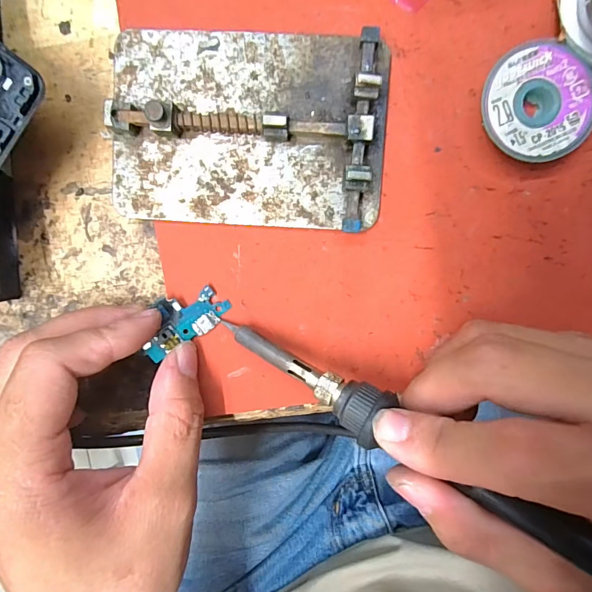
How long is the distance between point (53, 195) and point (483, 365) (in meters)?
0.198

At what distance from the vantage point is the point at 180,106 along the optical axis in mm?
174

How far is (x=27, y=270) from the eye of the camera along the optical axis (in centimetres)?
19.5

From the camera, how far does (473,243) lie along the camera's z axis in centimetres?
17.9

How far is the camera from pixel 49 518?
5.19 inches

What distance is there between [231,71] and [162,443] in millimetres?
156

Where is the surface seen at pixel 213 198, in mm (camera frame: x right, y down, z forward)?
(-37, -43, 179)

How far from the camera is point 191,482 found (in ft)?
0.533

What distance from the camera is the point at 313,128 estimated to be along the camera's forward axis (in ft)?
0.543

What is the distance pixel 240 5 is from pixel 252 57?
0.079 ft

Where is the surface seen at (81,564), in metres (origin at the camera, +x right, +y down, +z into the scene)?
(-0.072, 0.090, 0.136)

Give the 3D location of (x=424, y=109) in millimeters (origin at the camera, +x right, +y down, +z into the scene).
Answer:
(55, -80, 174)

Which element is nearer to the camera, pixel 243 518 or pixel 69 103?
pixel 69 103

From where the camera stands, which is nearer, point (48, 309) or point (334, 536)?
point (48, 309)

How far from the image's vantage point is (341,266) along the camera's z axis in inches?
7.20

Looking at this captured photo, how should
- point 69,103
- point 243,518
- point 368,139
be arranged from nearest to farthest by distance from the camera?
point 368,139 < point 69,103 < point 243,518

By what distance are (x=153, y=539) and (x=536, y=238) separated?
0.196 meters

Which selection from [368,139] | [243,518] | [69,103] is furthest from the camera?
[243,518]

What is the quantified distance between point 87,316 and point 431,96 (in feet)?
0.566

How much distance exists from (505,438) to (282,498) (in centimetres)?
25.4

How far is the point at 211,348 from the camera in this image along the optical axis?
190mm

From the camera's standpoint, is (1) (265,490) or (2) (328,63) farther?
(1) (265,490)

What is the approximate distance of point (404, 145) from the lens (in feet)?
0.577
